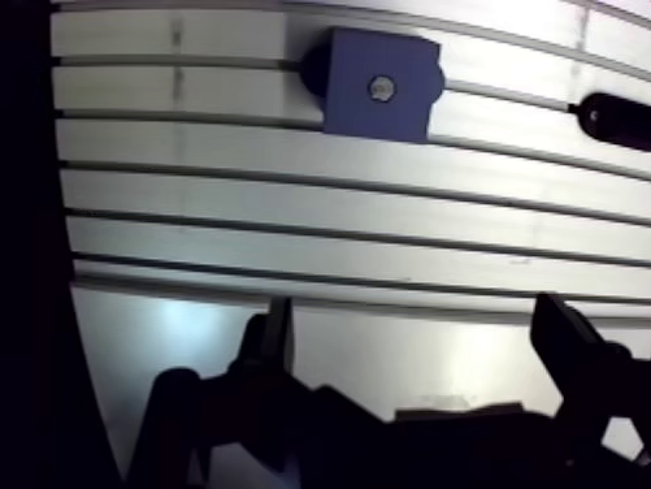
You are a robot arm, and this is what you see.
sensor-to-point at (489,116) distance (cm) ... 40.8
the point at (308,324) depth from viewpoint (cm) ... 50.0
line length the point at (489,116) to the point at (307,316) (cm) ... 25.8
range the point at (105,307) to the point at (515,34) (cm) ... 47.6
